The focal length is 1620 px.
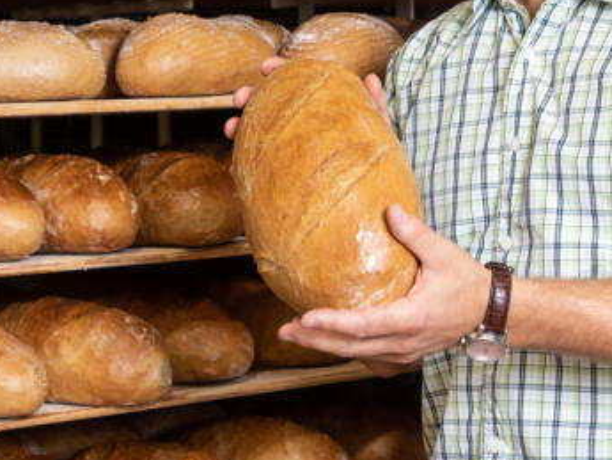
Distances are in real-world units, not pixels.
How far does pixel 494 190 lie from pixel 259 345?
114 centimetres

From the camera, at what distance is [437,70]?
2059 millimetres

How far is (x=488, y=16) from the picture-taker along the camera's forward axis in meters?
2.04

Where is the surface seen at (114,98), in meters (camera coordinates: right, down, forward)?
(-0.34, -0.23, 2.86)

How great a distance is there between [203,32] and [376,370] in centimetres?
93

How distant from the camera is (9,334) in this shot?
2680 millimetres

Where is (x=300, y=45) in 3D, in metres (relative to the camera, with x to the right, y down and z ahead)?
(-0.01, -0.33, 2.89)

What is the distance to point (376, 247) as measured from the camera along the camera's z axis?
5.22 feet

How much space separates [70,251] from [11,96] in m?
0.27

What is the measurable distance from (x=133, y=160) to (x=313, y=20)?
419 mm

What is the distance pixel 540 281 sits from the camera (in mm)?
1535

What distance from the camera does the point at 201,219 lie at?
278 cm

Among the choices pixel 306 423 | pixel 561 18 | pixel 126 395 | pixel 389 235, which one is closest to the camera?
pixel 389 235

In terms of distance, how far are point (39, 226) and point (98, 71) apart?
0.33 metres

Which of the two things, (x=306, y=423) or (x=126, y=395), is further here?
(x=306, y=423)

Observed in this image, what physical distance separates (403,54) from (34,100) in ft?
2.55

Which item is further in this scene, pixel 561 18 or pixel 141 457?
pixel 141 457

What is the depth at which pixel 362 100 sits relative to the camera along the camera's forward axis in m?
1.82

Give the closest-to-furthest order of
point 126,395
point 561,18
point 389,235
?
1. point 389,235
2. point 561,18
3. point 126,395

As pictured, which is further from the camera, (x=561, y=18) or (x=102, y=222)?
(x=102, y=222)

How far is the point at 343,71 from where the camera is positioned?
1.88 meters

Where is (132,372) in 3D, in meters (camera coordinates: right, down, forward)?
(-0.28, 0.23, 2.66)

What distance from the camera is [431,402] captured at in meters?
2.03
